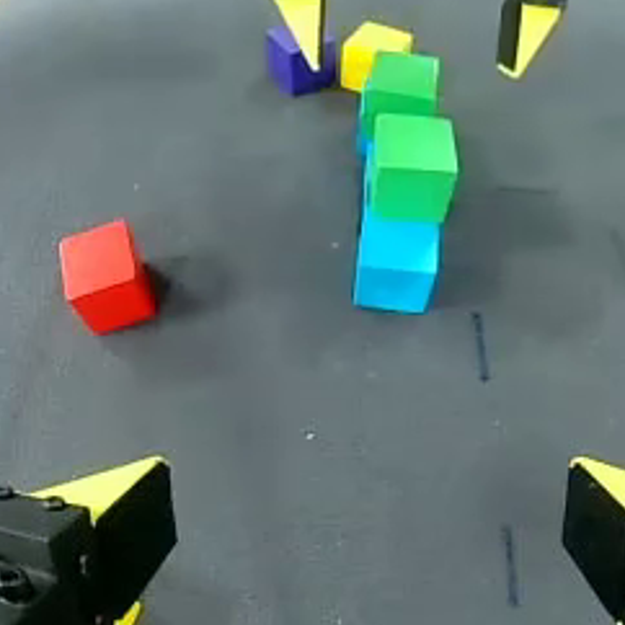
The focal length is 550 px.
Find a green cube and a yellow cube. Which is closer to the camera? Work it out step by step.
Green cube: at (409, 166), depth ≈ 19.0 cm
Yellow cube: at (375, 37), depth ≈ 28.6 cm
Depths: 19.0 < 28.6
Answer: green cube
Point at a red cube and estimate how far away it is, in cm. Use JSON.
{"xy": [104, 280], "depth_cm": 18.5}
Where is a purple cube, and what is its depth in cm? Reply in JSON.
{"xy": [287, 68], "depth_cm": 28.3}
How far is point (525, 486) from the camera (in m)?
0.19
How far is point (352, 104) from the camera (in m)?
0.29
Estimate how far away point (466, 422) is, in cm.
20.3
